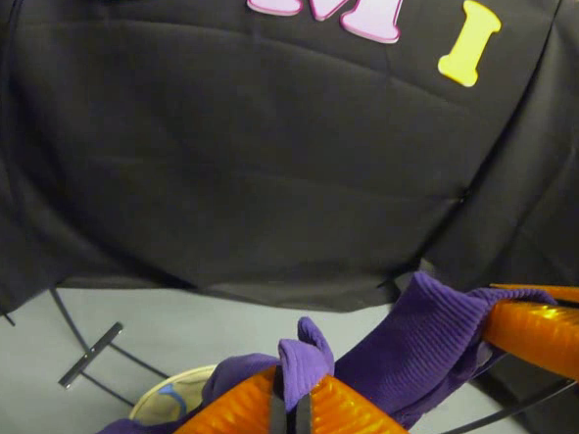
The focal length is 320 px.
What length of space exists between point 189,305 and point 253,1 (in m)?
0.962

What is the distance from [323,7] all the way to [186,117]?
1.231 ft

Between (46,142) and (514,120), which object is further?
(514,120)

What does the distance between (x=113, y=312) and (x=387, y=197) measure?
93.5 cm

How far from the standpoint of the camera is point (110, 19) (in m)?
0.411

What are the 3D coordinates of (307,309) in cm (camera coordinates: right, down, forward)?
(6.0, 35.7, 102.7)

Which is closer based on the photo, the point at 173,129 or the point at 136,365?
the point at 173,129

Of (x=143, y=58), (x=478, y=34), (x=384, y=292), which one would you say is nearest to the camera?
(x=143, y=58)

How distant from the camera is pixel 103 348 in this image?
0.741 meters

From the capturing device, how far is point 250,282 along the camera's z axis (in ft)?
3.149

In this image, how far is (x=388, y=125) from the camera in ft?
2.248

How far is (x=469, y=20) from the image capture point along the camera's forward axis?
53.9 cm

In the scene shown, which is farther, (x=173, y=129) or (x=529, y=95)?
(x=529, y=95)

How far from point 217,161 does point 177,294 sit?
571 millimetres

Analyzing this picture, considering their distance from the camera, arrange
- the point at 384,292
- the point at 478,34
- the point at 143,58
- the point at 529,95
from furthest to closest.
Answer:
the point at 384,292
the point at 529,95
the point at 478,34
the point at 143,58

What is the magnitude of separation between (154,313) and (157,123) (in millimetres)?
667

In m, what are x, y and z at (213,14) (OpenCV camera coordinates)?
(-0.141, -0.429, 0.454)

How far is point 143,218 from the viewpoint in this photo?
2.378 ft

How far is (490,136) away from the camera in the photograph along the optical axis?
31.08 inches

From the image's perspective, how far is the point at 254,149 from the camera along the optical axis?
66.3cm

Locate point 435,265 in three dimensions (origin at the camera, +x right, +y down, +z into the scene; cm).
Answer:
(56.4, 20.8, 110.3)

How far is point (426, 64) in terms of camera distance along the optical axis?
23.73 inches

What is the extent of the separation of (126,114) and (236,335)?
76.8 centimetres
